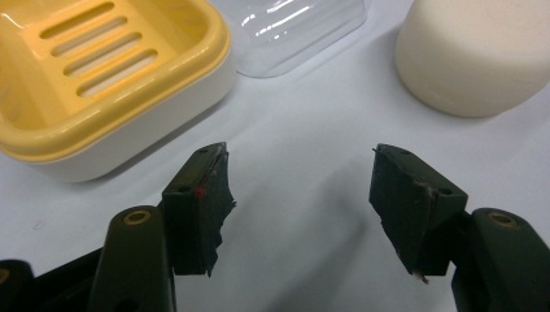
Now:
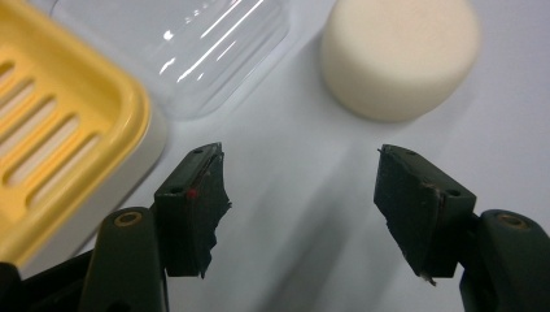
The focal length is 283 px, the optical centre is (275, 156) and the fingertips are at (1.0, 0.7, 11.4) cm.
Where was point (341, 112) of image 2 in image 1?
[408, 101]
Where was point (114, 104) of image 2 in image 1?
[193, 41]
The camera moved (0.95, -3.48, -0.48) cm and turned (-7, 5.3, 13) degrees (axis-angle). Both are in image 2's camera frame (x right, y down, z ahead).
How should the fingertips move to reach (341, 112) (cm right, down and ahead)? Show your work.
Same point in image 1: (408, 101)
Lens distortion: small
Corrected for the turn = (408, 101) rotated by (7, -5.3, -13) degrees = (362, 41)
Disparity in y = 41 − 112 = -71 px
Pixels from centre = 41 − 156 = -115 px
Depth = (focal length × move down − pixels from centre × move ahead) / disparity = (283 × (-3.48) − (-115) × (-0.48)) / (-71) = (-984.84 − 55.2) / (-71) = -1040.04 / (-71) = 14.6 cm
Right of the camera = (x − centre x) × depth / focal length = (341 − 275) × 14.6 / 283 = 3.4 cm
Down from the camera = (y − centre y) × depth / focal length = (112 − 156) × 14.6 / 283 = -2.3 cm
From the fingertips = (right, down, depth) − fingertips = (3.4, -2.3, 14.6) − (1.0, 0.7, 11.4) = (2.4, -3.0, 3.2) cm
Between the fingers? no
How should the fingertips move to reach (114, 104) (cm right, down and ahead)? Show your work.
Same point in image 1: (193, 41)
Lens distortion: small
Corrected for the turn = (193, 41) rotated by (7, -5.3, -13) degrees = (128, 21)
Disparity in y = 21 − 104 = -83 px
Pixels from centre = 21 − 156 = -135 px
Depth = (focal length × move down − pixels from centre × move ahead) / disparity = (283 × (-3.48) − (-135) × (-0.48)) / (-83) = (-984.84 − 64.8) / (-83) = -1049.64 / (-83) = 12.6 cm
Right of the camera = (x − centre x) × depth / focal length = (114 − 275) × 12.6 / 283 = -7.2 cm
Down from the camera = (y − centre y) × depth / focal length = (104 − 156) × 12.6 / 283 = -2.3 cm
From the fingertips = (right, down, depth) − fingertips = (-7.2, -2.3, 12.6) − (1.0, 0.7, 11.4) = (-8.2, -3.0, 1.2) cm
Between the fingers? no
